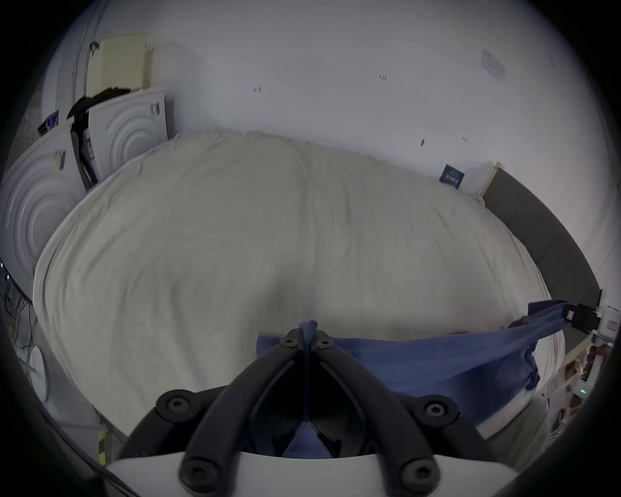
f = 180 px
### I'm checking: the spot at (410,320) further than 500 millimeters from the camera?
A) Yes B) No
B) No

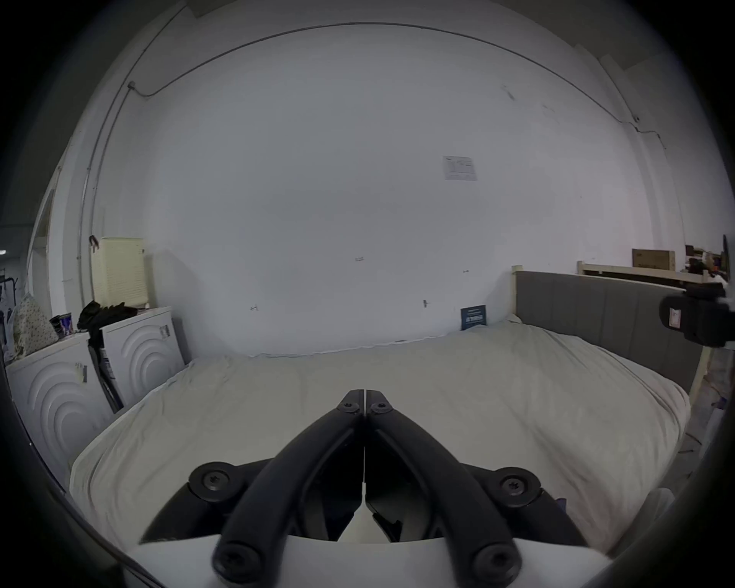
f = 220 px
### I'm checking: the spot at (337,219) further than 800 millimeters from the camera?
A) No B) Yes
B) Yes

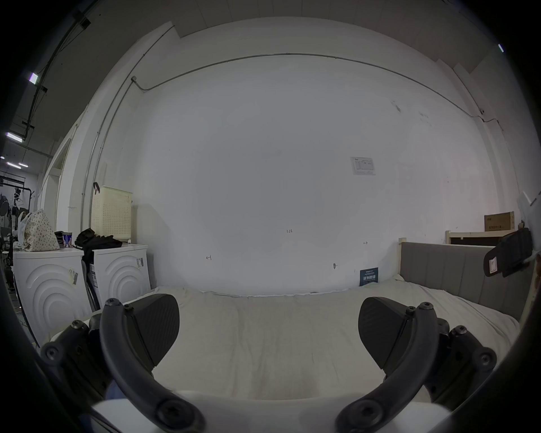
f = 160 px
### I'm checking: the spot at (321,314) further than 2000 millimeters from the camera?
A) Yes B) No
B) No

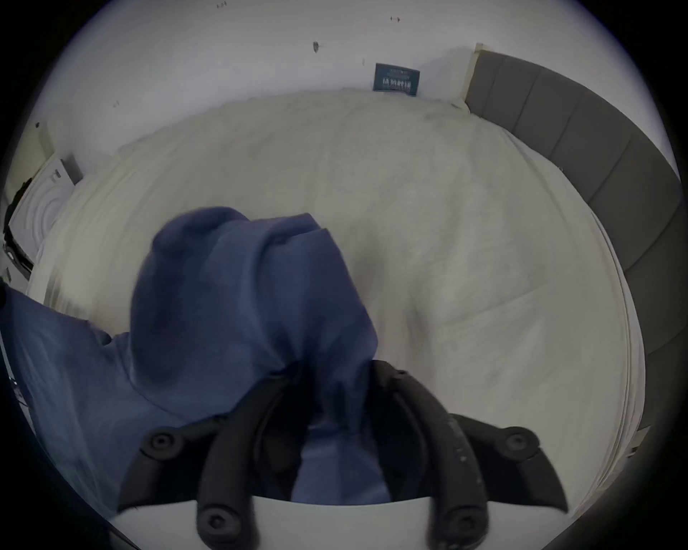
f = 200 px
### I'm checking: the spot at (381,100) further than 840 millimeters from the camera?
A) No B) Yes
A) No

